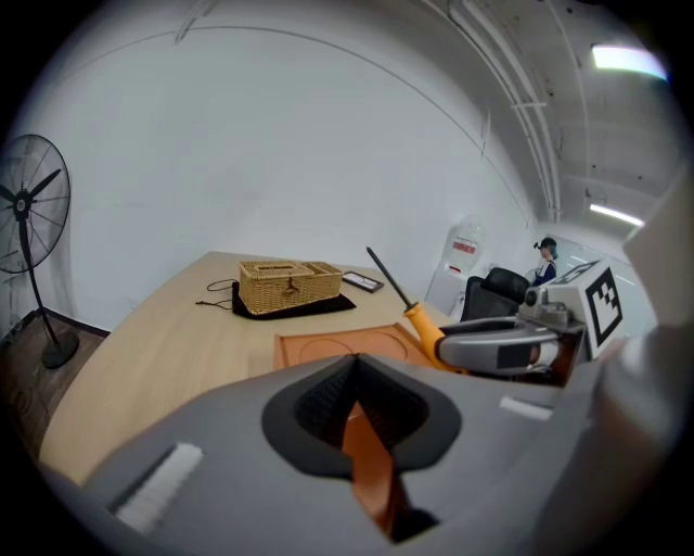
- pixel of the screwdriver: <421, 320>
- point <355, 421> depth value: 142 mm
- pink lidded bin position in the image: pink lidded bin not visible
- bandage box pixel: not in the image
- point-to-point distance point <440, 316>–the box seen at <324, 349>: 547 mm
